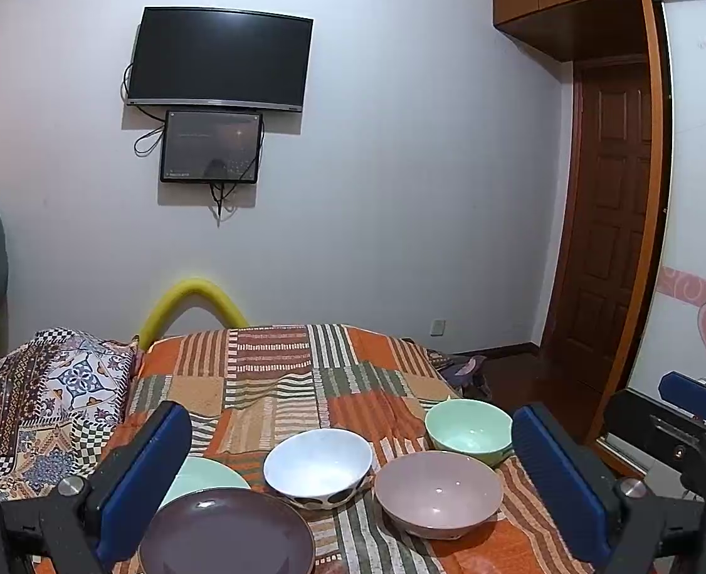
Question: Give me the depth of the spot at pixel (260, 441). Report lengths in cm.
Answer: Somewhere near 56.9 centimetres.

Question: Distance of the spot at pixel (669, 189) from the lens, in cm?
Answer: It's roughly 104.2 centimetres from the lens.

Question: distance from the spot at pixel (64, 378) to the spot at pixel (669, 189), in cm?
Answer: About 192.3 centimetres apart.

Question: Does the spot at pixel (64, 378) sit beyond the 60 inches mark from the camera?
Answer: no

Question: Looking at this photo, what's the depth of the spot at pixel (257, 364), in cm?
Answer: That's 85.9 centimetres.

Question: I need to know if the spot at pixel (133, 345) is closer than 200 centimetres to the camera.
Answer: yes

